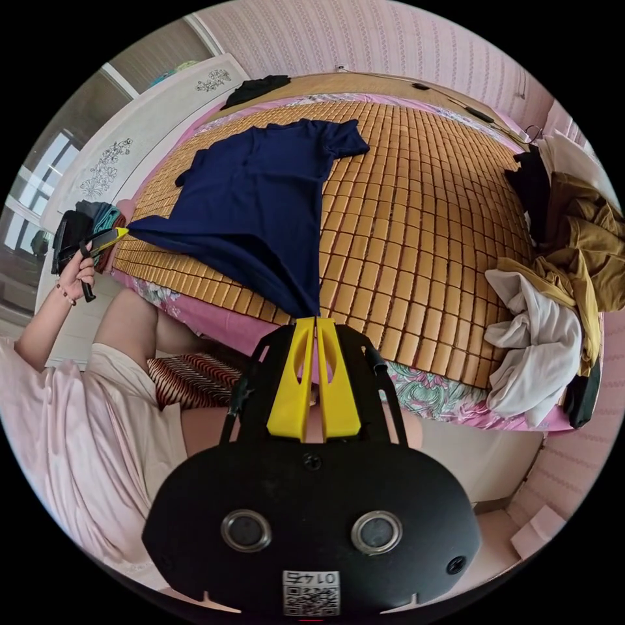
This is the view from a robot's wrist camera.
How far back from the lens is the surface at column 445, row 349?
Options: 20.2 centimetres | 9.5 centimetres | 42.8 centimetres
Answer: 20.2 centimetres
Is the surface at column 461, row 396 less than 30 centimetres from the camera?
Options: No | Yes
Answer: Yes
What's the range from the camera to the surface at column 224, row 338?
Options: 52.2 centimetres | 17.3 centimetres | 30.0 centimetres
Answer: 30.0 centimetres
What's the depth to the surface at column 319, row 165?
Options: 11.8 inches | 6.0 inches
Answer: 11.8 inches
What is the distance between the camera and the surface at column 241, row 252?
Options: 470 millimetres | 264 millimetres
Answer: 264 millimetres
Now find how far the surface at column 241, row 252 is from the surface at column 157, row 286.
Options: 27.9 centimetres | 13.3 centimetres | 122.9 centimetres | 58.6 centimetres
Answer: 27.9 centimetres
